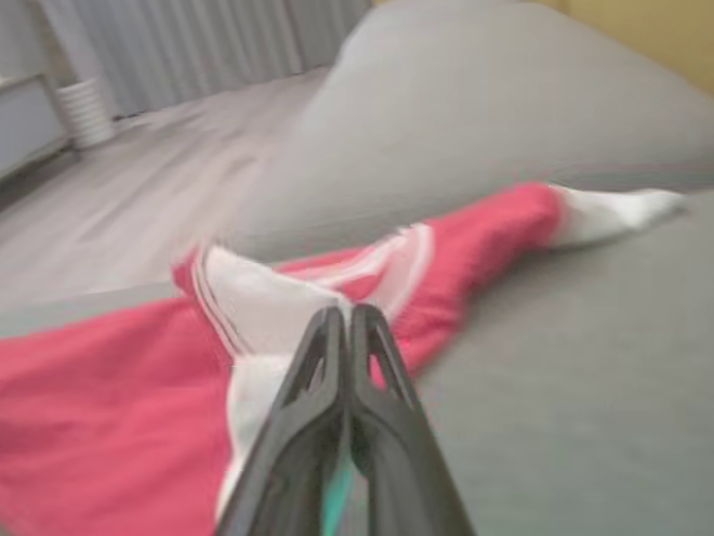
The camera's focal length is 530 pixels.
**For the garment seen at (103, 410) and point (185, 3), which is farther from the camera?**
point (185, 3)

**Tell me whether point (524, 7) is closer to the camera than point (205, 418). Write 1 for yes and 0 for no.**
0

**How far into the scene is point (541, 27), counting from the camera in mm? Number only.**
976

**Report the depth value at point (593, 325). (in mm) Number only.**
249

